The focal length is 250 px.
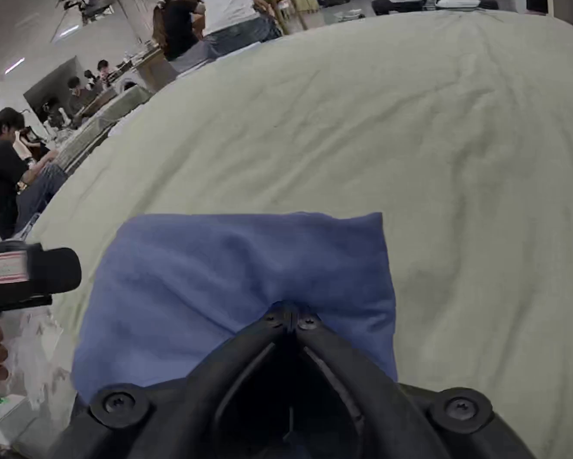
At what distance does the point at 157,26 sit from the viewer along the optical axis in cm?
115.8

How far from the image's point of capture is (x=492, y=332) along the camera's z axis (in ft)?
0.309

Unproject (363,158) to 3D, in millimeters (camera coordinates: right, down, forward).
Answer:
(69, -62, 207)

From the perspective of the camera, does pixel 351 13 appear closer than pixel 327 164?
No

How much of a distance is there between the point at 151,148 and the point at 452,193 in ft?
1.722

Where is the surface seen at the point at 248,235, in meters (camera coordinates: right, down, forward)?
(-0.021, 0.003, 0.137)

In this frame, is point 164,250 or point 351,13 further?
point 351,13

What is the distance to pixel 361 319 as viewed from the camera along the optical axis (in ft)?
0.385

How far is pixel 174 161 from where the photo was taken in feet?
1.155

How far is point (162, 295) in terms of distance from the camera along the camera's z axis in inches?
5.68

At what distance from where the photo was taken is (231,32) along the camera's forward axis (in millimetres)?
1085

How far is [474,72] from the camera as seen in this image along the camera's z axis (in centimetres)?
22.7

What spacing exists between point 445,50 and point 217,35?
4.465ft

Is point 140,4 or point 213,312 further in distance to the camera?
point 140,4

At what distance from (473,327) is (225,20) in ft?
5.290

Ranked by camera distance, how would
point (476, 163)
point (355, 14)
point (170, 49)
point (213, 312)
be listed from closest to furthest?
point (213, 312), point (476, 163), point (170, 49), point (355, 14)

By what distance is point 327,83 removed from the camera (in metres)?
0.335

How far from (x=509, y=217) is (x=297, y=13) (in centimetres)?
246.9

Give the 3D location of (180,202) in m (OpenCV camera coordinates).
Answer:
(-0.124, -0.029, 0.271)

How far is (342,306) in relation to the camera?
4.63 inches

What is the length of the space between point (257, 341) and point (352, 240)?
7.3cm

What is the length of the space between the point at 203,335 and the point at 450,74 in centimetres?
40.5

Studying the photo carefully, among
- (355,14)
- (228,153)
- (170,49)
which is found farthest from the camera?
(355,14)
